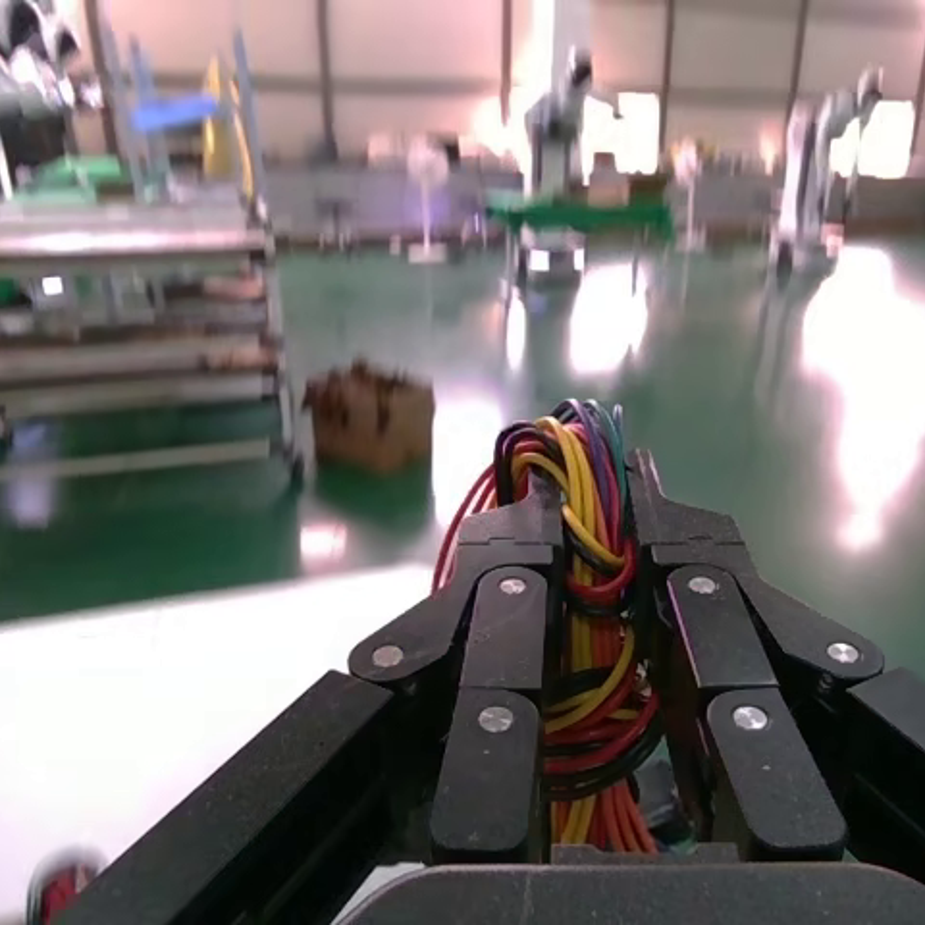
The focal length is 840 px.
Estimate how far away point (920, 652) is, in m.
2.273
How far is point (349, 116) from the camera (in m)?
6.900
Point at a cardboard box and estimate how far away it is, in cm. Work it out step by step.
Pixel: (372, 405)
Edge pixels: (312, 412), (433, 422)
Size in pixels = √((433 - 312)² + (422 - 412)²) = 121 px
True size ≈ 44.4 cm
Depth = focal length · true size / size in pixels = 840 · 44.4 / 121 = 308.2 cm
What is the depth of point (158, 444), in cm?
323.2
